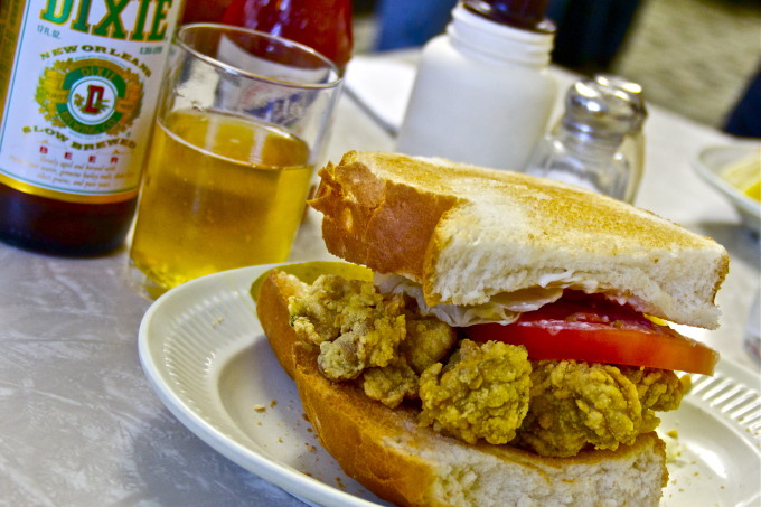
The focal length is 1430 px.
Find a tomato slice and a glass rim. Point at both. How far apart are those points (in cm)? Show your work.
Tomato slice: at (599, 336), depth: about 43.2 cm
Glass rim: at (253, 74), depth: about 46.9 cm
Gap across the image: about 13.6 cm
Depth gap = 46.9 - 43.2 = 3.7 cm
Total distance = sqrt(gap across the image^2 + depth gap^2) = sqrt(13.6^2 + 3.7^2) = 14.1 cm
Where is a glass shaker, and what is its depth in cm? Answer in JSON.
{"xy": [597, 139], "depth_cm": 68.4}
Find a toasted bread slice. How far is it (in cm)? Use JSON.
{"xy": [511, 235], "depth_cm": 42.0}
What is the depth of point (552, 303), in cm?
44.3
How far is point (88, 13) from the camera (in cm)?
45.9
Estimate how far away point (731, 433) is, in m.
0.498
